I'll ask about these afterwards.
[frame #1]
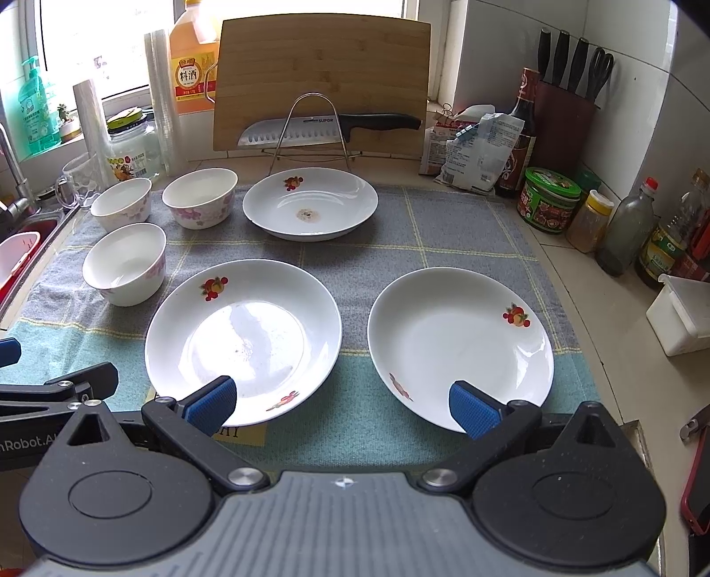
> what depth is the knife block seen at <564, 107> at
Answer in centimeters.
39.9 centimeters
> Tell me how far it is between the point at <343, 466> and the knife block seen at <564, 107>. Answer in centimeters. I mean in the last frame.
62.1 centimeters
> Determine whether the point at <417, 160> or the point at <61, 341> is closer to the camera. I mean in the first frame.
the point at <61, 341>
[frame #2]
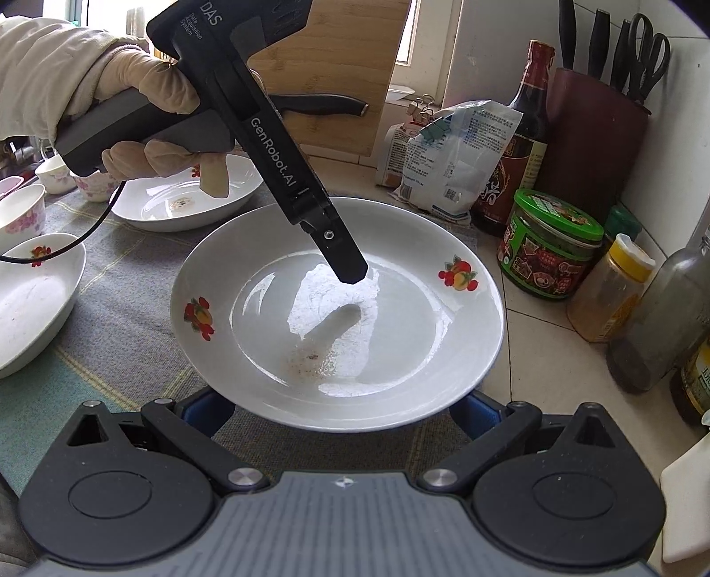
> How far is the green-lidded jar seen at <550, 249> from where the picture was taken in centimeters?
25.4 centimeters
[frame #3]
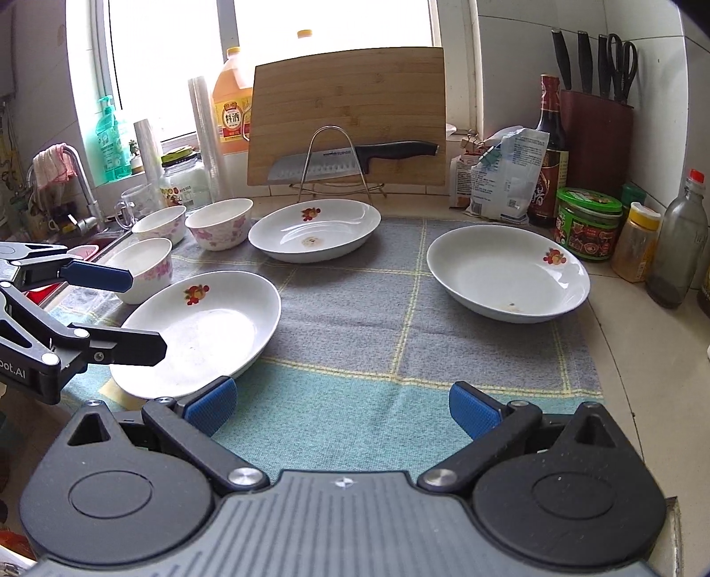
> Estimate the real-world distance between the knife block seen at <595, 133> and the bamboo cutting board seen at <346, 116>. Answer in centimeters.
40.6 centimeters
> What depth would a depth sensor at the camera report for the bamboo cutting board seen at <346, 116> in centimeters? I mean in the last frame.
48.8 centimeters
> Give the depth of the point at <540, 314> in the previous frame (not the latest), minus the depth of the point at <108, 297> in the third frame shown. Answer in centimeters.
-12.2 centimeters
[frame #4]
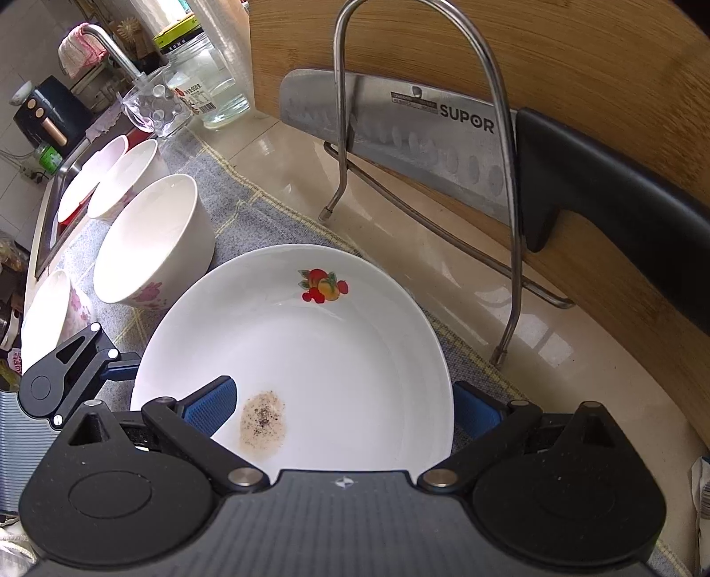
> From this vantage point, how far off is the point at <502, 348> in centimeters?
14.9 centimeters
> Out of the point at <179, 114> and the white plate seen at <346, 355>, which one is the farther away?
the point at <179, 114>
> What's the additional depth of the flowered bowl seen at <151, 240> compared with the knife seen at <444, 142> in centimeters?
12.7 centimeters
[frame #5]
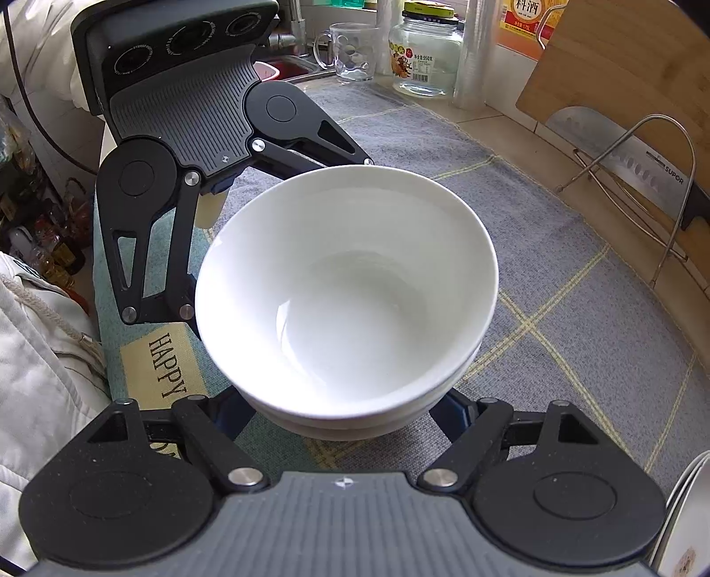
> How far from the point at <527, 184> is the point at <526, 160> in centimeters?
6.6 centimeters
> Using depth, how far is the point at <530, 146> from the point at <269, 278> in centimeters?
39.9 centimeters
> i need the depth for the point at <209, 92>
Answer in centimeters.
13.3 centimeters
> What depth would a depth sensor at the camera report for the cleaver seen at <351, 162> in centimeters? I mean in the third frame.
49.9 centimeters
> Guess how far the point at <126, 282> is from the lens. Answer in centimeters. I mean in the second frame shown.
24.1 centimeters
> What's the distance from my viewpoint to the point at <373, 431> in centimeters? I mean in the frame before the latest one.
14.6 centimeters
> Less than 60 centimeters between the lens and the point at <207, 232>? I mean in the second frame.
yes
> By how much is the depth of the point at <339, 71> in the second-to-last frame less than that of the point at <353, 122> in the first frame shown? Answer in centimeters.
34.7 centimeters
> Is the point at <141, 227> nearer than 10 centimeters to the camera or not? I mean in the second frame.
no
